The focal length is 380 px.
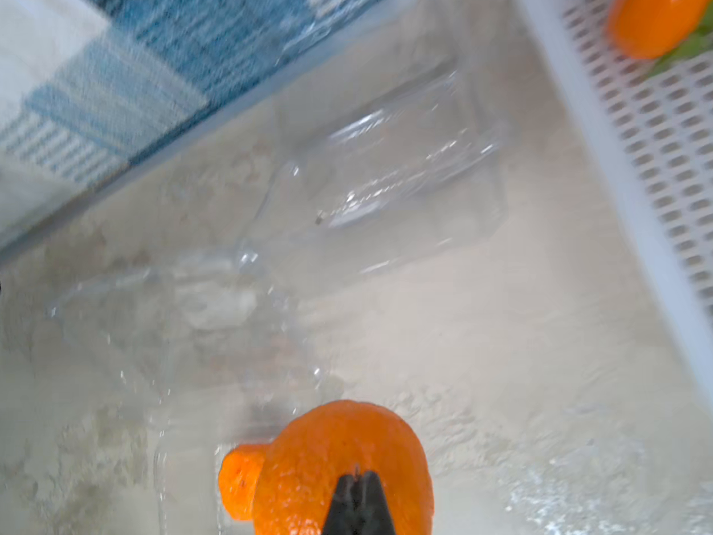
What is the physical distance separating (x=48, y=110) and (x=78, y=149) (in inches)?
2.13

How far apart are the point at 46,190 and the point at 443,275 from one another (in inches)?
19.17

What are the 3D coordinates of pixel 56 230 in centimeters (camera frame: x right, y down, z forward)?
(-36.8, -4.1, 47.1)

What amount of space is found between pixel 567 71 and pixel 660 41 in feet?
0.297

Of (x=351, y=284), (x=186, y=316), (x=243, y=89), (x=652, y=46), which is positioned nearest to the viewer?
(x=652, y=46)

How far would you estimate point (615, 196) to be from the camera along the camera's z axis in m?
0.172

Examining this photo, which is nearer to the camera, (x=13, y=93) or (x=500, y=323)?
(x=500, y=323)

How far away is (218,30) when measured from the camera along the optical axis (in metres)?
0.356

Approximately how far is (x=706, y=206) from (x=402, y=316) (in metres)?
0.203

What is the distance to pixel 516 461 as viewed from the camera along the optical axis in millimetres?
261

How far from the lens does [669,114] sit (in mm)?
251

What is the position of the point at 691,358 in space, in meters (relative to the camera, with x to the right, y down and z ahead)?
(0.135, 0.034, 0.153)

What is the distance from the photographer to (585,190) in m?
0.271

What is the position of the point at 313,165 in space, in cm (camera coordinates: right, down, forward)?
(-3.9, -8.6, 35.4)

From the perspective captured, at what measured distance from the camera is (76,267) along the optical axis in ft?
1.467

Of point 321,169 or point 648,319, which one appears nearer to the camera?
point 648,319

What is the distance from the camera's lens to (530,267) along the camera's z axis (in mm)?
277

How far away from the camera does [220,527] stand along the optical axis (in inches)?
13.09

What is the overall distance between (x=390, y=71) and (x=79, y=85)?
0.956 ft

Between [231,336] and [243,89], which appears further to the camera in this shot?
[243,89]

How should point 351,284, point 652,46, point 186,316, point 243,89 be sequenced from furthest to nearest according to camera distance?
point 243,89 → point 186,316 → point 351,284 → point 652,46

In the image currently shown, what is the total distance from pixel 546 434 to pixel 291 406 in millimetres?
197

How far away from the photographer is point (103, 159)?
453 mm
